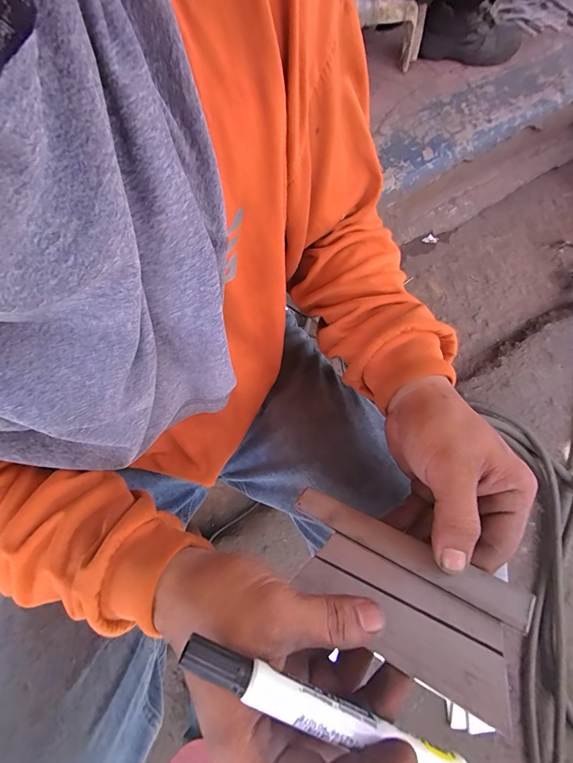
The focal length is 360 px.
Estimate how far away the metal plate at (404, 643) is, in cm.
18.9
